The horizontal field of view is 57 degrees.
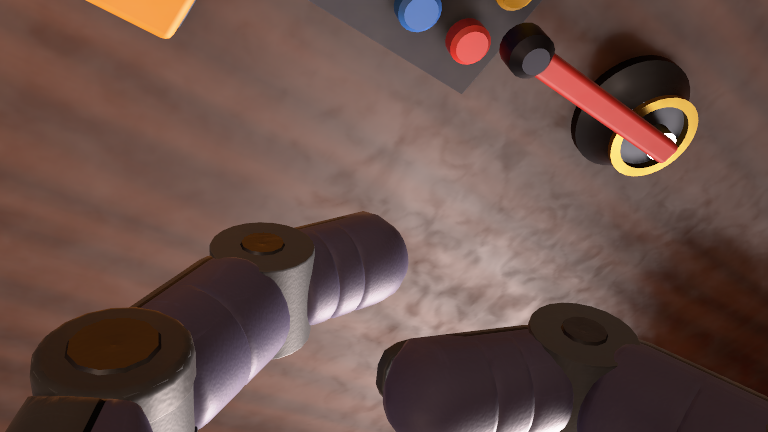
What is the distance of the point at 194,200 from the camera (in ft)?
1.679

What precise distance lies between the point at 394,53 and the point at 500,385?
1.321ft

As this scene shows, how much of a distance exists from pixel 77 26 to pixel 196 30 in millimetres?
67

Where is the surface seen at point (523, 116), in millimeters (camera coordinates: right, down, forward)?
(107, -76, 541)

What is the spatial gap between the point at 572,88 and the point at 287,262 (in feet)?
1.230

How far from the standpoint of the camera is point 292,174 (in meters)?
0.519

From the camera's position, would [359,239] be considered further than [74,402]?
Yes

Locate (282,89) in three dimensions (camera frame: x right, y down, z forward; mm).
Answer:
(-68, -84, 471)

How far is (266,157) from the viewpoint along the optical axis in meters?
0.503

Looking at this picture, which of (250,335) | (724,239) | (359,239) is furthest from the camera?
(724,239)

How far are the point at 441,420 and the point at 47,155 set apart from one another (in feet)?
1.425

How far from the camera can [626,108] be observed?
1.566ft

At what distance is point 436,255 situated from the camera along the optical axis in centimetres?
61.9

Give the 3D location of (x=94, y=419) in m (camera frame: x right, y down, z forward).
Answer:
(-0.031, 0.022, 0.076)

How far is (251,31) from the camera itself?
17.25 inches

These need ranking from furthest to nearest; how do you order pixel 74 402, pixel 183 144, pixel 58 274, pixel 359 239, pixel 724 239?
pixel 724 239
pixel 58 274
pixel 183 144
pixel 359 239
pixel 74 402

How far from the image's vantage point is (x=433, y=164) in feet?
1.801

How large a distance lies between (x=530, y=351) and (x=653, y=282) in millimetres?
689

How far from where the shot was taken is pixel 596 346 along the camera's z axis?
0.329 ft

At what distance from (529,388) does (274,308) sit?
40mm

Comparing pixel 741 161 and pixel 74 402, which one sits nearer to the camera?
pixel 74 402

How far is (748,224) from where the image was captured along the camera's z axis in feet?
2.334

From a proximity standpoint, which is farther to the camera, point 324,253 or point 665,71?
point 665,71
